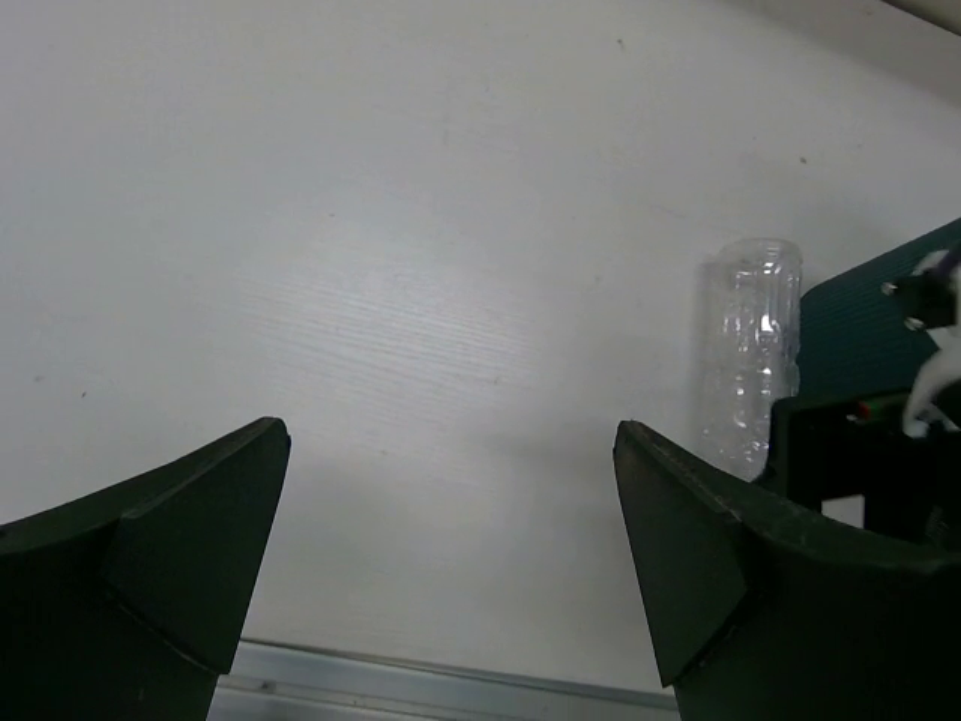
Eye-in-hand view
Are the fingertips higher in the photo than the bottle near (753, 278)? no
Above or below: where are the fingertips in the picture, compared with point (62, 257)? below
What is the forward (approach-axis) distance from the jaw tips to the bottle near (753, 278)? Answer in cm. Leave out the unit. 29.8
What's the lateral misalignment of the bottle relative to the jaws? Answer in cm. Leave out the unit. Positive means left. -24.8
